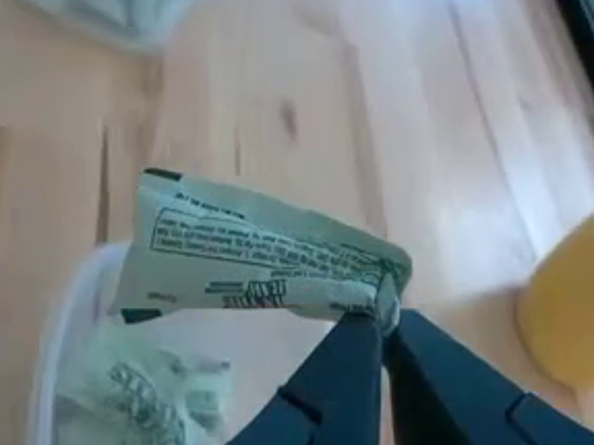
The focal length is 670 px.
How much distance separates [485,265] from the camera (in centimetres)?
33.4

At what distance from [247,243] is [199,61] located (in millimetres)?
207

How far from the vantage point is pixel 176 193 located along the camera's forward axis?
0.391 feet

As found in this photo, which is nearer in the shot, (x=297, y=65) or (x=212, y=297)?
(x=212, y=297)

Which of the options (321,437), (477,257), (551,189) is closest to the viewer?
(321,437)

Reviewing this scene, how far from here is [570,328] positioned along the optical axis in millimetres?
290

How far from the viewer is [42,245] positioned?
0.225m

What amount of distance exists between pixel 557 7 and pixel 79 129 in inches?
17.44

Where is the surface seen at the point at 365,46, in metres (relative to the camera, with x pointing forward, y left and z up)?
(0.377, -0.039, 0.098)

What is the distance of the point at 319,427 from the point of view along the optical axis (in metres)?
0.067

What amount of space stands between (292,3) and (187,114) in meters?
0.115

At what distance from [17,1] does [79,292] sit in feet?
0.512

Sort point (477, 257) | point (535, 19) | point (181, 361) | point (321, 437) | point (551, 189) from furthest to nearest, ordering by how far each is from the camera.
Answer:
point (535, 19)
point (551, 189)
point (477, 257)
point (181, 361)
point (321, 437)

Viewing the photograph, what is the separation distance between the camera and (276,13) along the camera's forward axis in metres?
0.351

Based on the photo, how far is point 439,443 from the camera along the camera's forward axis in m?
0.077

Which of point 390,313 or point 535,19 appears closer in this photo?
point 390,313

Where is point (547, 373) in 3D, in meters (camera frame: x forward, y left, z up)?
(0.314, -0.119, -0.072)

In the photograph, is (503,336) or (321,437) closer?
(321,437)

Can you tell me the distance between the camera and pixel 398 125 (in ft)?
1.168

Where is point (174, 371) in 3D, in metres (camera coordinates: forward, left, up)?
(0.210, 0.037, -0.046)

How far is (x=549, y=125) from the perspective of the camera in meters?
0.440

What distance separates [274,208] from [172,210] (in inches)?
0.69

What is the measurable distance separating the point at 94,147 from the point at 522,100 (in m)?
0.296
